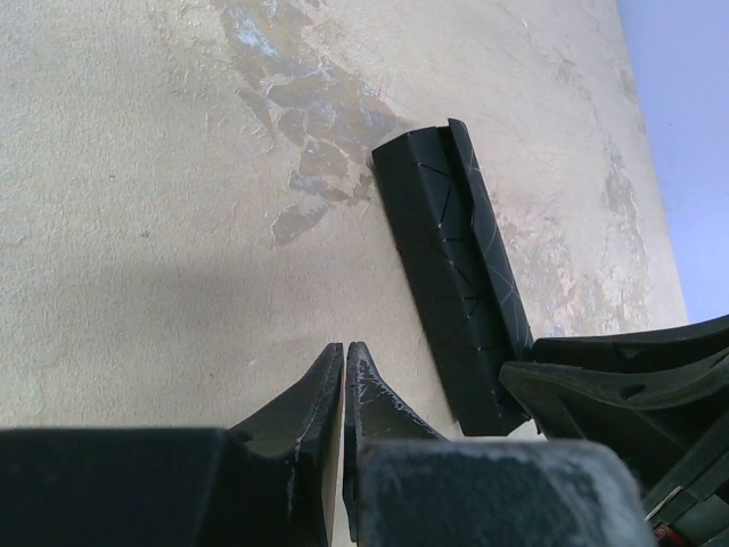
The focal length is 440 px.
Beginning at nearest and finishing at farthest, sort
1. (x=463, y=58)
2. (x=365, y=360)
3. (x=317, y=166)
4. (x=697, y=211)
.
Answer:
(x=365, y=360) → (x=317, y=166) → (x=463, y=58) → (x=697, y=211)

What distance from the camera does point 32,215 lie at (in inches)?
5.47

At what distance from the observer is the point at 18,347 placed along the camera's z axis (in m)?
0.131

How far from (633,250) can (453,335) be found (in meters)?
0.355

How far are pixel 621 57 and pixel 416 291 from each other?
0.539 metres

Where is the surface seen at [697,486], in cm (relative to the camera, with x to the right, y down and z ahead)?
(9.6, 6.1, 12.9)

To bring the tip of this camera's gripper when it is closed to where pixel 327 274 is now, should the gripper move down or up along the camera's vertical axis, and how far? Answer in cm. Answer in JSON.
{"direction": "up", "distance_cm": 2.6}

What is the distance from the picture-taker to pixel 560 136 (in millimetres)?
406

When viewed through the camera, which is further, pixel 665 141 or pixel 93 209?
pixel 665 141

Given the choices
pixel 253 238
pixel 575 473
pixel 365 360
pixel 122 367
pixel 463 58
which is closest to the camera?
pixel 575 473

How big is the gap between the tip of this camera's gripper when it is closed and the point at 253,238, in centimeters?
7.1

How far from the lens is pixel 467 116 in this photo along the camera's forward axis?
0.311 meters

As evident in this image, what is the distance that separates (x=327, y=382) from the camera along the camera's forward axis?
0.103 meters

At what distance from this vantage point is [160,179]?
0.167 metres

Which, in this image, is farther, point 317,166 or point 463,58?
point 463,58

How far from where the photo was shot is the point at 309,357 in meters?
0.196

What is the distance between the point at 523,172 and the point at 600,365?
19.6cm

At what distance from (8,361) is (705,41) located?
752 millimetres

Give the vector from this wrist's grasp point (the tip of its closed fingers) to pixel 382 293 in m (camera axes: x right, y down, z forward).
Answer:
(0.014, -0.017, 0.082)

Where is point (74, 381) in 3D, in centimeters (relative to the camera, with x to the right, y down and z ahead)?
(-9.4, 3.3, 13.9)

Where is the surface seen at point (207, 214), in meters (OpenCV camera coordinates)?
(-0.065, -0.025, 0.177)

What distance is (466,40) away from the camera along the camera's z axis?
1.073 feet

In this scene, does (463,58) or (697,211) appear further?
(697,211)

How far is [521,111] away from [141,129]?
0.987 feet

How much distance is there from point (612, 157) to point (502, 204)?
0.817ft

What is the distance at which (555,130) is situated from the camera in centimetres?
40.1

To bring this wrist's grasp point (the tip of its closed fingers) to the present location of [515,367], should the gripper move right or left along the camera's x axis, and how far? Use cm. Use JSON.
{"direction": "right", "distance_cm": 7.5}
